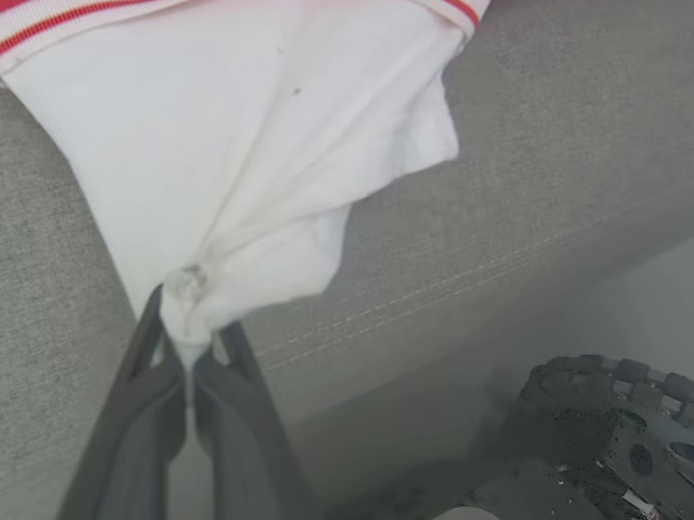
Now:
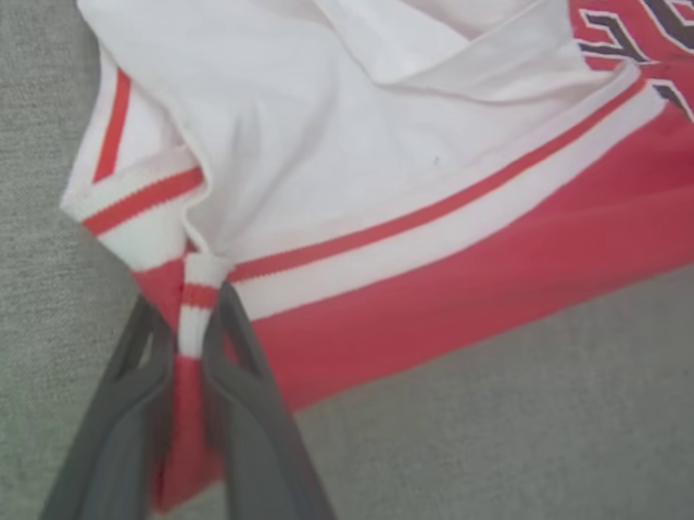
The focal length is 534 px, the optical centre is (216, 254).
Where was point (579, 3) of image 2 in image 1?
out of view
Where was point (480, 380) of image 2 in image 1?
hidden
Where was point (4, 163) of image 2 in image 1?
out of view
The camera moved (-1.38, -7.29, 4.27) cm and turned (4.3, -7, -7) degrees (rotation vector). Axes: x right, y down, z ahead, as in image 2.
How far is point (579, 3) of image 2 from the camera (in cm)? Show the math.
In image 1: out of view, so can't triangulate
Depth by eye: about 20.3 cm
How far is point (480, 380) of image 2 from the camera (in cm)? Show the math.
In image 1: hidden, so can't triangulate
Depth by eye: about 15.2 cm
